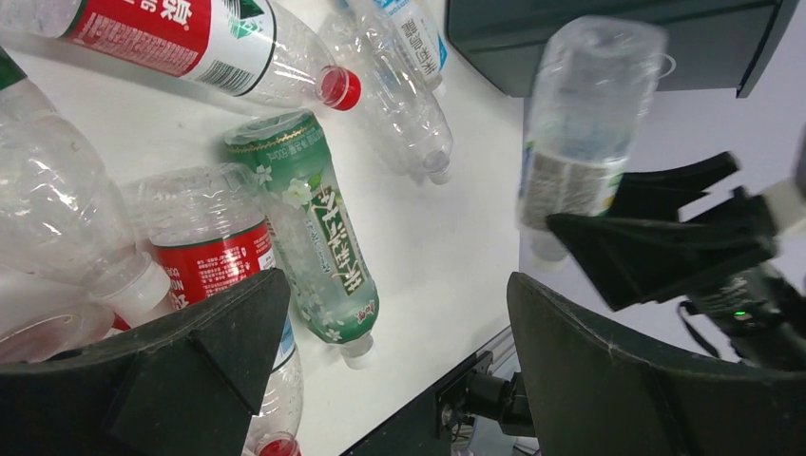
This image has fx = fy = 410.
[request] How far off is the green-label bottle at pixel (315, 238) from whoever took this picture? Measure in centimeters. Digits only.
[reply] 28.7
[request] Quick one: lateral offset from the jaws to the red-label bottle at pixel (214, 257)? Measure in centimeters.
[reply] left 10.1
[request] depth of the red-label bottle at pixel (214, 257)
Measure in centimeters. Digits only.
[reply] 22.3
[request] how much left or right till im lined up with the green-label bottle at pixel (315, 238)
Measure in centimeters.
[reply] left 6.1
